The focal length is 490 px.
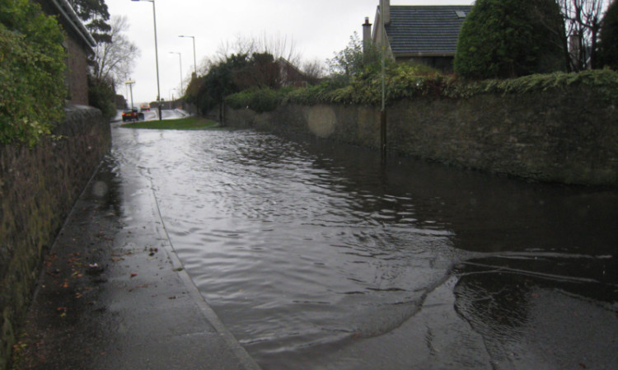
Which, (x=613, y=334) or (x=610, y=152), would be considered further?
(x=610, y=152)

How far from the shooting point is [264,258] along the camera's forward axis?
630cm

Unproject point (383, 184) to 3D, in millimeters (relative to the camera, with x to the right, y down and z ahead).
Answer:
(1762, -19, 11523)

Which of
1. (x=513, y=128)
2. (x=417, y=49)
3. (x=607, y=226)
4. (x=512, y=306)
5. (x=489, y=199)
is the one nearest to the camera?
(x=512, y=306)

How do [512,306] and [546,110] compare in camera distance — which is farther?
[546,110]

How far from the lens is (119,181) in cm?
1205

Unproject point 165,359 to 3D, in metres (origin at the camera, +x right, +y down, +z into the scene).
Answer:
(-1.06, 1.29, 3.59)

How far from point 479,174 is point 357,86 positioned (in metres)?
8.80

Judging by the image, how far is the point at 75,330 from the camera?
13.3 ft

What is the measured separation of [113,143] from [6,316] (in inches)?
853

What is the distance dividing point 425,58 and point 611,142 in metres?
18.4

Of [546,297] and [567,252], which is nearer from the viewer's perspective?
[546,297]

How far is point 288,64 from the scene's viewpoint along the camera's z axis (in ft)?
138

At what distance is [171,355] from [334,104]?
2029 cm

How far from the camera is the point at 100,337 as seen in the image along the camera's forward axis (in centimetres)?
394

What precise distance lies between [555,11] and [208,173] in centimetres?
1024

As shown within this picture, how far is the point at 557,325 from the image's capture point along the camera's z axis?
4.33 metres

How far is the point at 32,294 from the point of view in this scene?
15.4 feet

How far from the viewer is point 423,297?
197 inches

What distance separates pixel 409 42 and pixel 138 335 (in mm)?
26463

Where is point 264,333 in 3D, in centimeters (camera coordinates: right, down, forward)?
(-39, 130, 429)

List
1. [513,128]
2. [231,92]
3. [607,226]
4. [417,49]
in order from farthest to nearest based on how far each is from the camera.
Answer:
[231,92], [417,49], [513,128], [607,226]

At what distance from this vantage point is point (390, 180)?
11.9 metres
